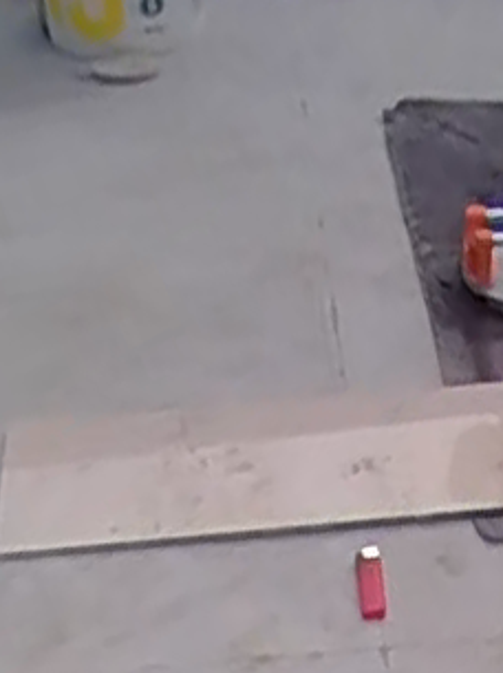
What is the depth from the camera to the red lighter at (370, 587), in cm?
131.6
